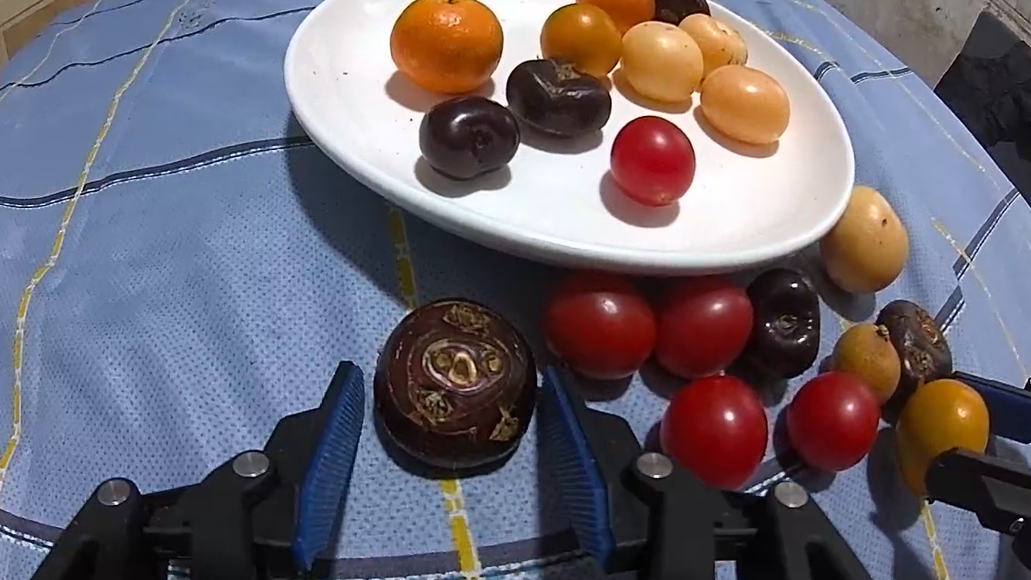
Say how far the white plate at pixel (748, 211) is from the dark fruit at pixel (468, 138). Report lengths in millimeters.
Roughly 111 mm.
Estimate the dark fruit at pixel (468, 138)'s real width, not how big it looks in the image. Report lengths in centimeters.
Roughly 3.3 cm.
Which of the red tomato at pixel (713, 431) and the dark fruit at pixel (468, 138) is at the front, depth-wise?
The red tomato.
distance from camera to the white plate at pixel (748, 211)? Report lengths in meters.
Roughly 0.157 m.
